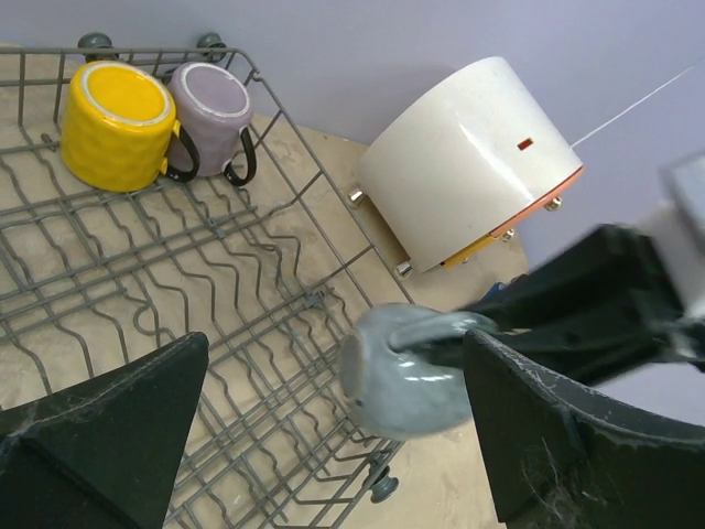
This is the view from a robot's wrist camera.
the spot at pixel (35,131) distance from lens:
0.40 meters
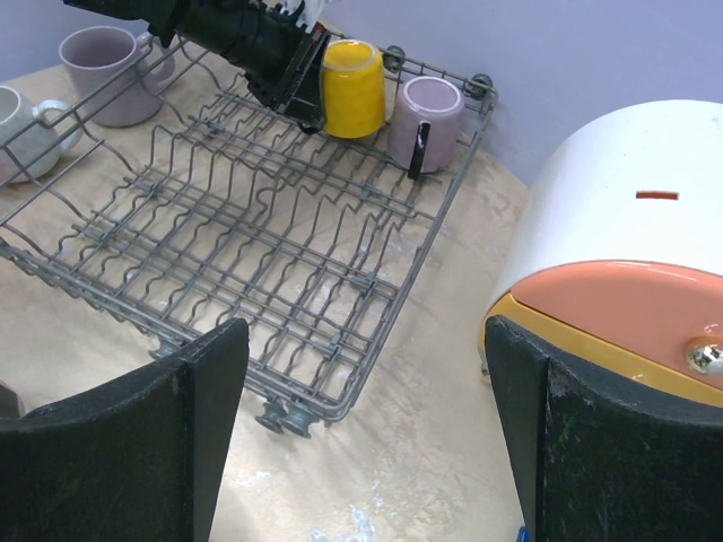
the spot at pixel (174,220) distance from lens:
0.52 meters
